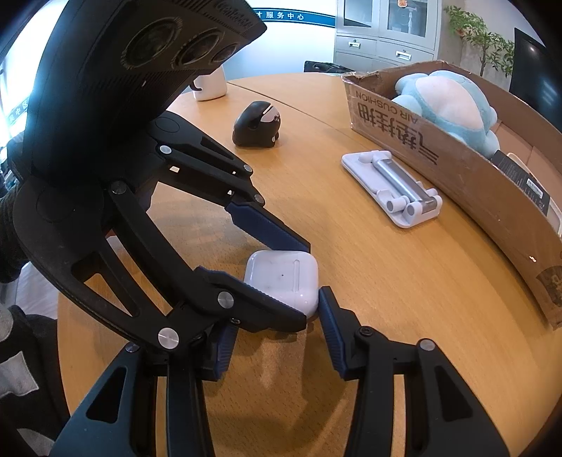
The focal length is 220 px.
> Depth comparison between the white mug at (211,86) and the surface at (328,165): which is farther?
the white mug at (211,86)
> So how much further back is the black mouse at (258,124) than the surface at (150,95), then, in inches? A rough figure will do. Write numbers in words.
six inches
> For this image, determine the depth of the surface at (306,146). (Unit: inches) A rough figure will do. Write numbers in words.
ten inches
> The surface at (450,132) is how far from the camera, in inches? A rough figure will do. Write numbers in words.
six inches
